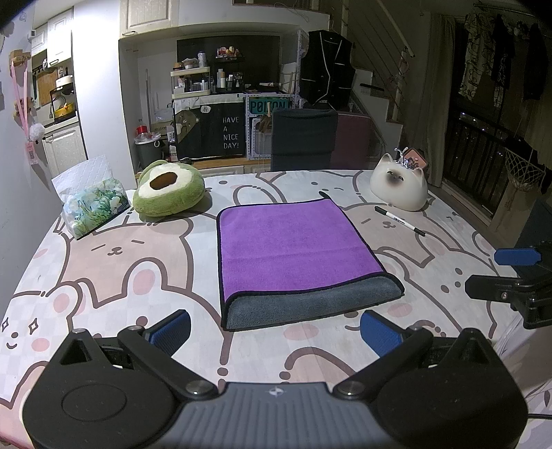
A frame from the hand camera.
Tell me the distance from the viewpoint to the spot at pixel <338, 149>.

Close to 205.9 cm.

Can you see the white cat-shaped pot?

Yes

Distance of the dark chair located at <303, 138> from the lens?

Depth: 133.6 cm.

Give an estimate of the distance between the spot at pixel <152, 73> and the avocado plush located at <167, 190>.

Roughly 222.4 cm in a straight line.

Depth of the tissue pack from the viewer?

The camera is 51.0 cm from the tissue pack.

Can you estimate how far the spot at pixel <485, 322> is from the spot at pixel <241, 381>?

approx 45.1 cm

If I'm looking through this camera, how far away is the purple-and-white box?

I can't tell, because I don't see any purple-and-white box.

